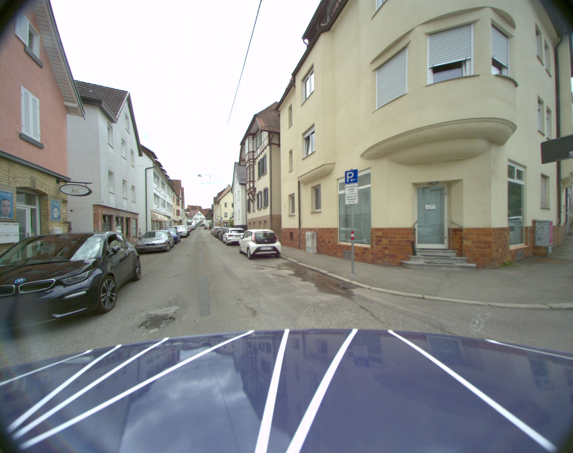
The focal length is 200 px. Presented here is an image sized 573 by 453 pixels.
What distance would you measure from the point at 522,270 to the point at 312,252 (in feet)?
24.3

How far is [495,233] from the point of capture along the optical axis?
5.92 meters

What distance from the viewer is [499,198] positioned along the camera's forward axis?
6.05 m

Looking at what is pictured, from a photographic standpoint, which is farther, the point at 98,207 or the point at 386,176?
the point at 98,207

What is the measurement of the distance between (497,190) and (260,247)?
864 centimetres

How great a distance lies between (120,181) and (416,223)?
19532 mm

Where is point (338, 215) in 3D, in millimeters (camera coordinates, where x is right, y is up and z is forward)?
(2302, 609, 9119)

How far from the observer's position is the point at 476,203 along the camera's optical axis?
585 cm

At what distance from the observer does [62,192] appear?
8.73 m

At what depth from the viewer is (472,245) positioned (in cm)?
588

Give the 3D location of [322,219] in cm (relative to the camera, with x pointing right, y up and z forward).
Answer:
(176, 48, 1020)

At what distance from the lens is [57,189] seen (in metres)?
8.81

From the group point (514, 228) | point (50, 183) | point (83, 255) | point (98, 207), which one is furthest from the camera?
point (98, 207)

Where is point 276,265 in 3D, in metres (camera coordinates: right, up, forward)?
(-0.51, -1.64, 9.01)

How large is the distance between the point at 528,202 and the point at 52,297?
44.8 feet

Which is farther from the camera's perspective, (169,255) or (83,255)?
(169,255)

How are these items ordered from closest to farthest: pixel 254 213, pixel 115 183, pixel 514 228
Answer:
1. pixel 514 228
2. pixel 115 183
3. pixel 254 213

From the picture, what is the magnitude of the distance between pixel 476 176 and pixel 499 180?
3.04 feet

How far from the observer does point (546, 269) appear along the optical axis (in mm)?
6173

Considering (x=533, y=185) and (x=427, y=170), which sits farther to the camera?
(x=533, y=185)

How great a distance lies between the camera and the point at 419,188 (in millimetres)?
6551

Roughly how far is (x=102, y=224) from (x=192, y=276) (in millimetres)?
10372

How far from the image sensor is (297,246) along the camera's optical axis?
1278 cm
